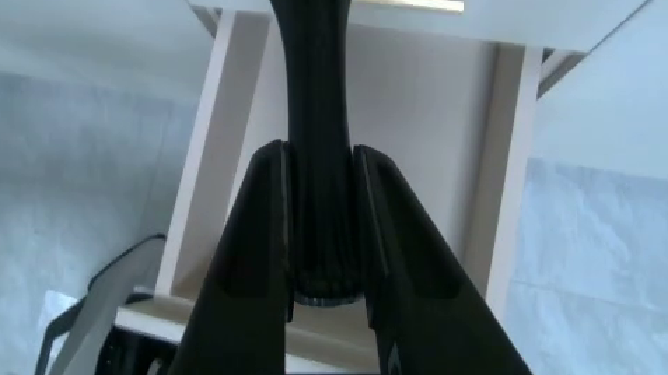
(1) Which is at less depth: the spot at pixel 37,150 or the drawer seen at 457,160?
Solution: The drawer seen at 457,160.
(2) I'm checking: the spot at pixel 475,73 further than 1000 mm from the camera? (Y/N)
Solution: N.
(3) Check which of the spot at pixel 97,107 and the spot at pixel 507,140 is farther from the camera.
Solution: The spot at pixel 97,107.
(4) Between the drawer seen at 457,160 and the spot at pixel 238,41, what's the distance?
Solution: 335 mm.
